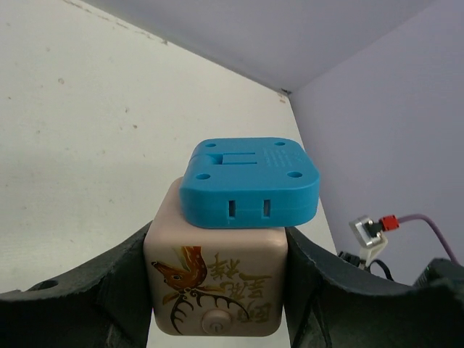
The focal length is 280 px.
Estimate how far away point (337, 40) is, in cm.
73.6
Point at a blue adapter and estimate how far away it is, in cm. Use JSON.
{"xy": [242, 183], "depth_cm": 10.0}
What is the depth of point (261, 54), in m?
0.720
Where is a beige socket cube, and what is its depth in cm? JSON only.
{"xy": [216, 279], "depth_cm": 10.3}
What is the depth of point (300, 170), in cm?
11.0
